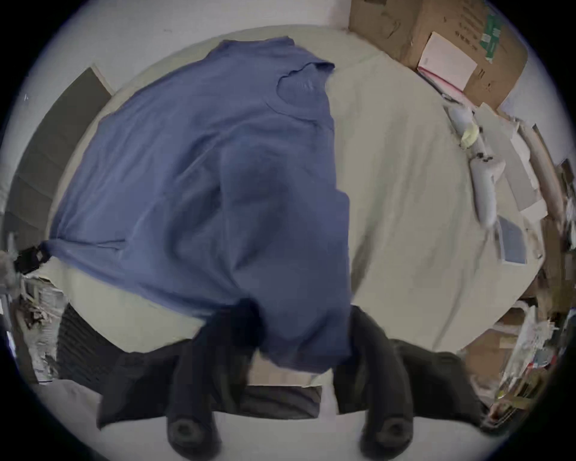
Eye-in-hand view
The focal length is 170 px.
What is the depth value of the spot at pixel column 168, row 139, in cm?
12.4 cm.
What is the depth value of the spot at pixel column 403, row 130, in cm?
14.6 cm.
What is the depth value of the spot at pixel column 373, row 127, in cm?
14.5 cm.
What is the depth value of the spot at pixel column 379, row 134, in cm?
14.2 cm.
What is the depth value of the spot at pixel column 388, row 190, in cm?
12.5 cm.
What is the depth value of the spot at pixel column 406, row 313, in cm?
10.1 cm.
